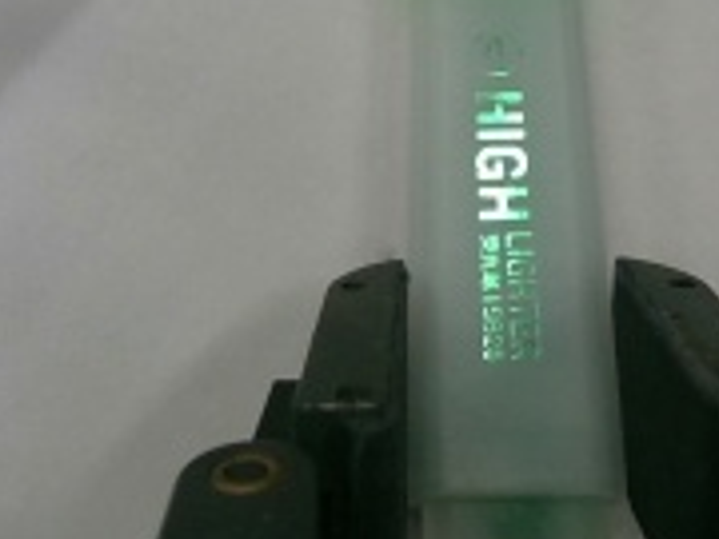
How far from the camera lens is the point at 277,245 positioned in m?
0.122

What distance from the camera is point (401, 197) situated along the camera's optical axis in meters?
0.124

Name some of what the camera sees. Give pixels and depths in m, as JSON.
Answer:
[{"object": "green highlighter", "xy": [501, 193], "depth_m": 0.090}]

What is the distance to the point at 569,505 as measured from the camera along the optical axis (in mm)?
79

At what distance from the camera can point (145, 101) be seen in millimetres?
131

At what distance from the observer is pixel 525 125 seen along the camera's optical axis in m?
0.093

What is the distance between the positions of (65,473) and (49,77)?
0.059 meters

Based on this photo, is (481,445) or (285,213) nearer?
(481,445)

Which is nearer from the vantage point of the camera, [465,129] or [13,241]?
[465,129]

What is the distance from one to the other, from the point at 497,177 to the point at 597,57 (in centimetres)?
5.2

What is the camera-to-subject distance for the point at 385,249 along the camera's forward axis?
0.397 feet

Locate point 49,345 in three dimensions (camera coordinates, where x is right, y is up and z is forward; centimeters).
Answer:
(-4.0, -1.0, 11.8)

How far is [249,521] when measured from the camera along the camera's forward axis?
6.3cm

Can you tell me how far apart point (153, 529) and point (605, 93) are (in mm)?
88

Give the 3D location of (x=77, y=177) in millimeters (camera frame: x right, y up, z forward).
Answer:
(-39, 13, 127)

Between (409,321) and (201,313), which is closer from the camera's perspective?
(409,321)

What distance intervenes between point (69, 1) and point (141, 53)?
0.050 feet

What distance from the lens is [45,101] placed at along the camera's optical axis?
5.17 inches
